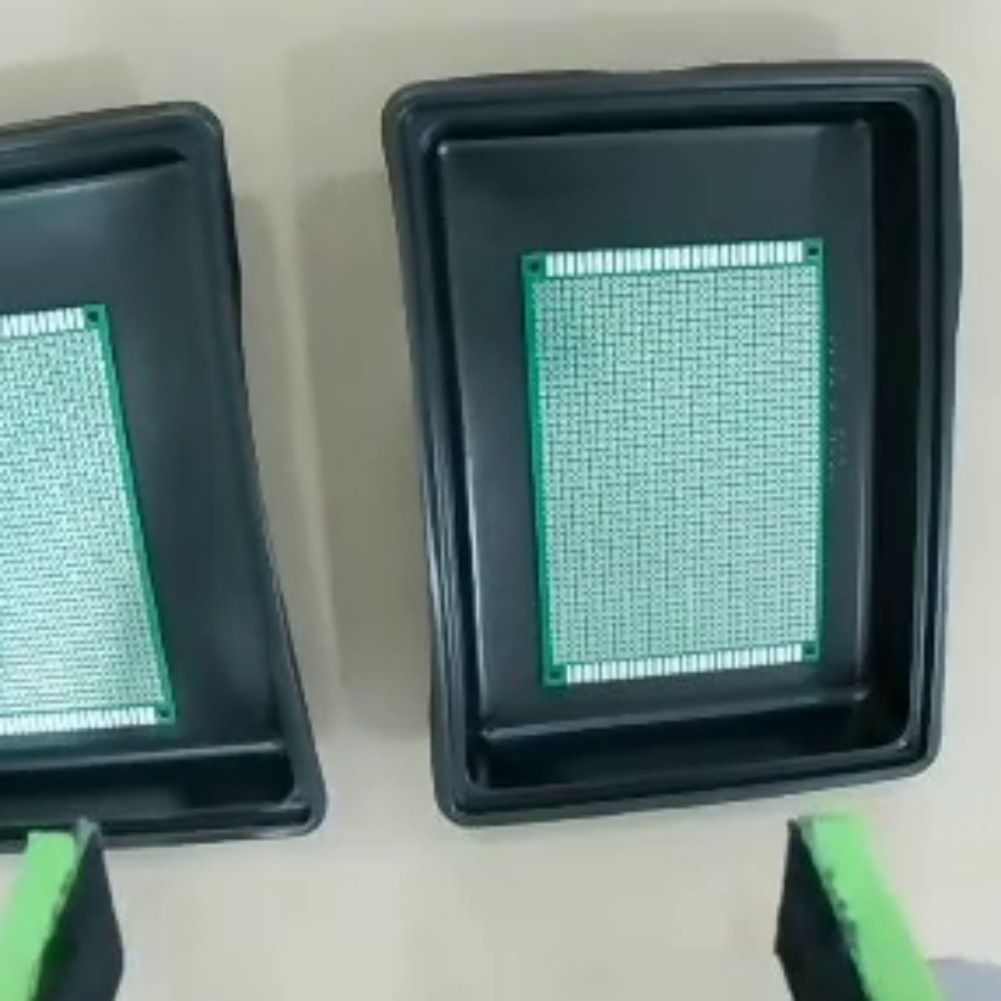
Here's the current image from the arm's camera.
Operator: If the robot shifts sideways to the camera's right, does it go away from or toward the green board at (677,358)?
Robot: toward
Operator: Which side edge of the image, left or right, would the inner tray at (47,267) reach if pushed sideways along the longest route out?
Robot: right
Operator: Cropping away the half of the image without the green board at (677,358), which half would be kept, right or left?
Robot: right
